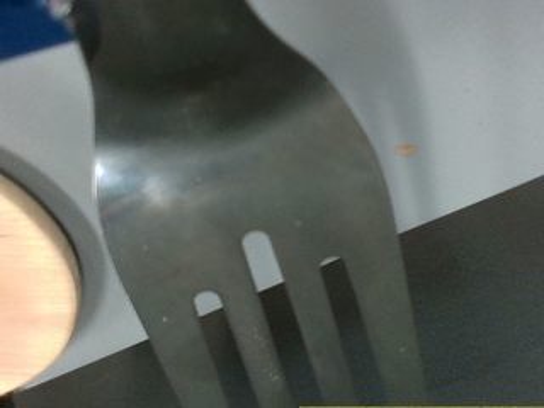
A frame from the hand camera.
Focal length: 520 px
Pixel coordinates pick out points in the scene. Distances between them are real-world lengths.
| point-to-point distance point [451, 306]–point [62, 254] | 0.262 m |
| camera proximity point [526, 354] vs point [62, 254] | Point [62, 254] |
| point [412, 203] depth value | 0.185 m |
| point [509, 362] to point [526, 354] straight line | 0.011 m |
